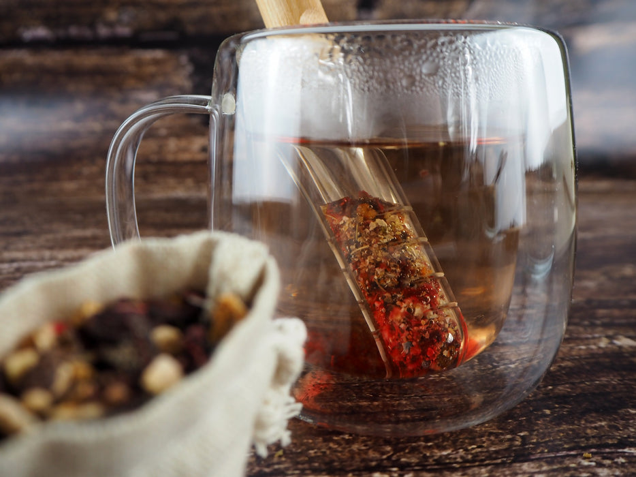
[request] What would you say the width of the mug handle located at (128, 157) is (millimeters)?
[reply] 27 millimeters.
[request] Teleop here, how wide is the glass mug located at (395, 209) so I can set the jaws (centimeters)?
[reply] 8.7 centimeters.
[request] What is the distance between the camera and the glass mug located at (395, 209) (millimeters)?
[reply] 221 millimeters.
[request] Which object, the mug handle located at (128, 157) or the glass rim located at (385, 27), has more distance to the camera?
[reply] The mug handle.
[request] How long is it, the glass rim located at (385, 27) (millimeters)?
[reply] 73 millimeters.
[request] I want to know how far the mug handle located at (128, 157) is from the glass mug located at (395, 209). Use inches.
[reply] 3.1 inches.
